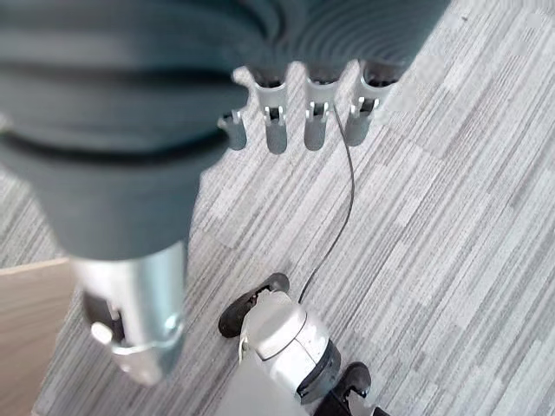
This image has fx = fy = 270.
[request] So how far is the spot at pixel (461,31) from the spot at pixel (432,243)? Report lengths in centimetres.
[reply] 48.4cm.
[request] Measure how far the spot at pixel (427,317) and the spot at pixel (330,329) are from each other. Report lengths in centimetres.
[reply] 22.1cm.
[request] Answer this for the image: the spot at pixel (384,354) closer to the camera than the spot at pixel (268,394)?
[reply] No.
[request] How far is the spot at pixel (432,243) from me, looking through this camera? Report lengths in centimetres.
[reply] 62.0cm.
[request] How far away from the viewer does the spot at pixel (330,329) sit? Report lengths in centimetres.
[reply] 63.1cm.
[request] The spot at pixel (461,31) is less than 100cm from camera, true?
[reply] Yes.
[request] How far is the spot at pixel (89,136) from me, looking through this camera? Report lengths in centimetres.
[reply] 4.0cm.
